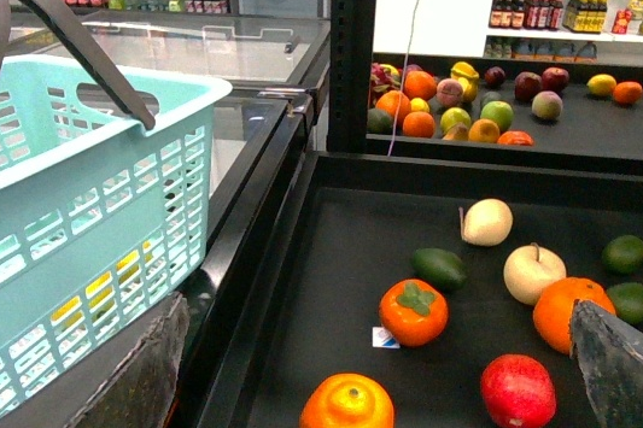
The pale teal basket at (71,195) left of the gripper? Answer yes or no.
Yes.
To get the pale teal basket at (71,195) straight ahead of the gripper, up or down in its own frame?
You'd move down.
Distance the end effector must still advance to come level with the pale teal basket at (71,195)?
About 181 millimetres along the axis.
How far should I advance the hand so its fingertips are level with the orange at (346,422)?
Estimated 214 millimetres.
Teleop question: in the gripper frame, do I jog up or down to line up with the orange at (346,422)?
The gripper should go down.
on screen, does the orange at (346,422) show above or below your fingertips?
The orange at (346,422) appears below the fingertips in the photo.
